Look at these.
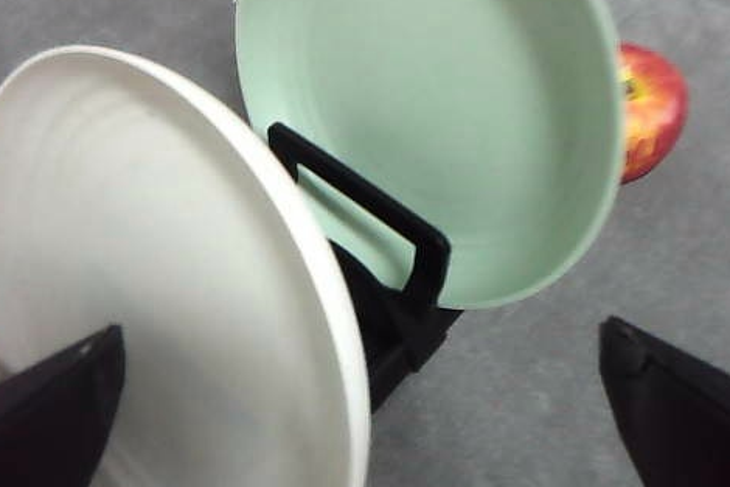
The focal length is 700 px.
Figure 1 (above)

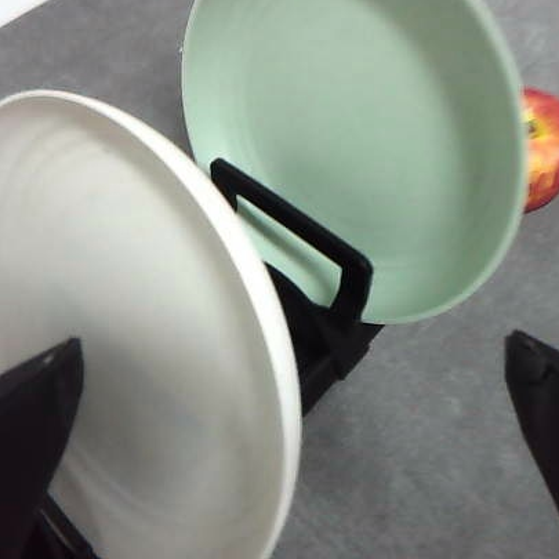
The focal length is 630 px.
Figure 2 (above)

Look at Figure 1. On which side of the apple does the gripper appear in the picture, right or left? left
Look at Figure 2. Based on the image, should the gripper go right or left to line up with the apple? right
